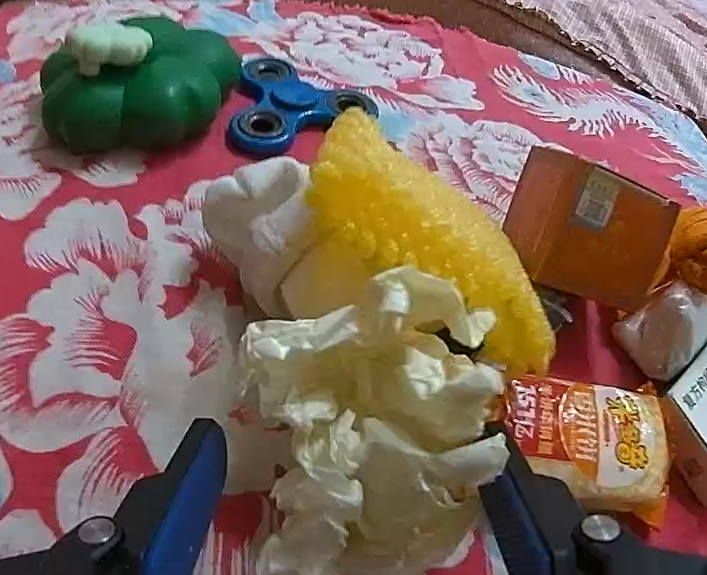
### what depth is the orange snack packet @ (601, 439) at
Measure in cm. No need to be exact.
Close to 13 centimetres.

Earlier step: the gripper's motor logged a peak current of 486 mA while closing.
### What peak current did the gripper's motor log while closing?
486 mA

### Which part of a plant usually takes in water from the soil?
The roots

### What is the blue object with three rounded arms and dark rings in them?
A fidget spinner

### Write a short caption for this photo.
A gripper reaches towards crumpled paper among assorted items on a red floral cloth.

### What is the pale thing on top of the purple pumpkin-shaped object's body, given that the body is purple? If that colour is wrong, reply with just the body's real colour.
Green

